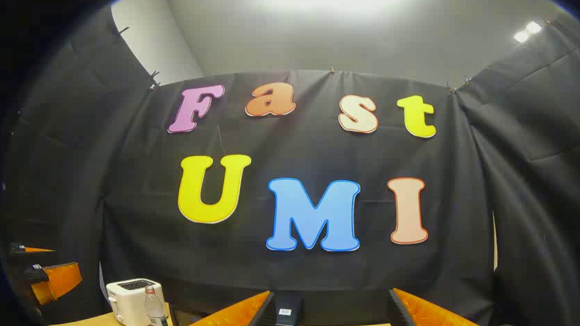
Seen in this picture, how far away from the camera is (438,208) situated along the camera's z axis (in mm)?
722

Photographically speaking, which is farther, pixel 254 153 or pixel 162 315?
pixel 254 153

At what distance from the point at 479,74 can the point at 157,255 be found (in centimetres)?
190.8

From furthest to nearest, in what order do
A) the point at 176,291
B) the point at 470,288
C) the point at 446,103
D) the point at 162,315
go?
the point at 446,103 → the point at 176,291 → the point at 470,288 → the point at 162,315

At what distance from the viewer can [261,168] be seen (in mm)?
879

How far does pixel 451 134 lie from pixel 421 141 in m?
0.19

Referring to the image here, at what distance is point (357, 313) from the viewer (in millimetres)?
589

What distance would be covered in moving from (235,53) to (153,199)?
6.135 feet

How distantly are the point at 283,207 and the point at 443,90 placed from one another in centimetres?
117.8

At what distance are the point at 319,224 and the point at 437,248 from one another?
483 mm

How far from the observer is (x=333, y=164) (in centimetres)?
85.4

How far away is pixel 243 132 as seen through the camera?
3.193 feet

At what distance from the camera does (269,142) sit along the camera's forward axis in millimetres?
930

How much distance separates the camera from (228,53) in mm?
2019

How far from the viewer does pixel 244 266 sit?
72.5 cm

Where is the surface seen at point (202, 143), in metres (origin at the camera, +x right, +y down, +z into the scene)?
(-0.406, -0.115, 0.970)

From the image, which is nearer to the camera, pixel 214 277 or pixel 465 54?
pixel 214 277

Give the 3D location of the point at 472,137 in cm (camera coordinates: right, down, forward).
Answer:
(85.8, -19.4, 80.4)

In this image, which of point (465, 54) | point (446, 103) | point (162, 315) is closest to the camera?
point (162, 315)

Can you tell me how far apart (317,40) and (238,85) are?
46.99 inches

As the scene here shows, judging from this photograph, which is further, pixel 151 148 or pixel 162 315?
pixel 151 148

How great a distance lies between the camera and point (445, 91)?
103.0 centimetres

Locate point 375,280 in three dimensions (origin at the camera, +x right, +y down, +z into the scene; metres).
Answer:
(0.293, 0.470, 0.638)
